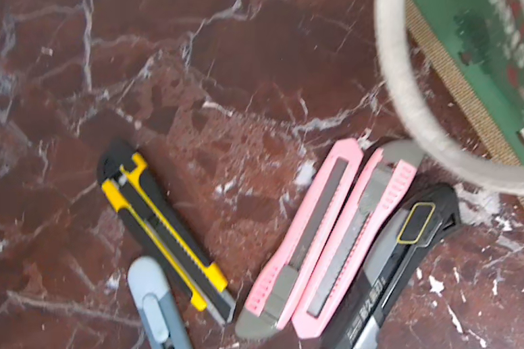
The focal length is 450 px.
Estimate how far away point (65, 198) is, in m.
0.381
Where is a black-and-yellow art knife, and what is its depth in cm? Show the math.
Location: (129, 183)
Edge pixels: (106, 151), (225, 324)
Size in the image = √((225 - 106)² + (324 - 151)²) = 210 px
True size ≈ 15.8 cm
Depth = focal length · true size / size in the image = 450 · 15.8 / 210 = 33.9 cm
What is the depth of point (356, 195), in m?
0.342
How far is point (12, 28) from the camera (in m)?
0.418
